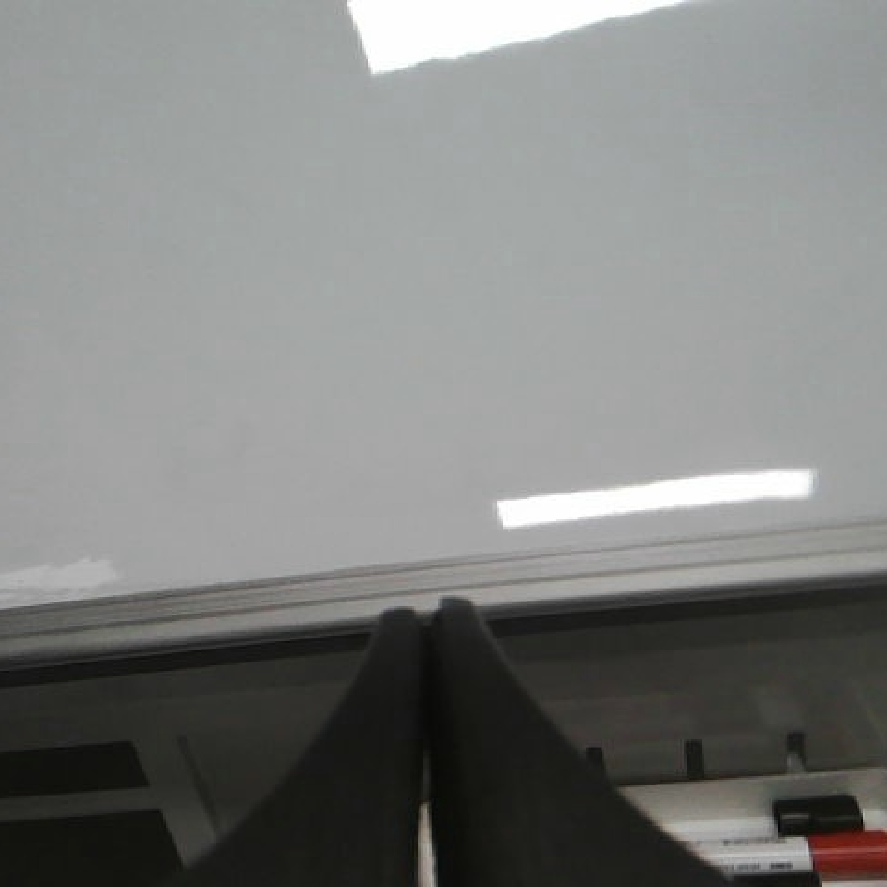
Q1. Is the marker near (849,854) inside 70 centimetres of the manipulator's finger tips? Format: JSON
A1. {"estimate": true}

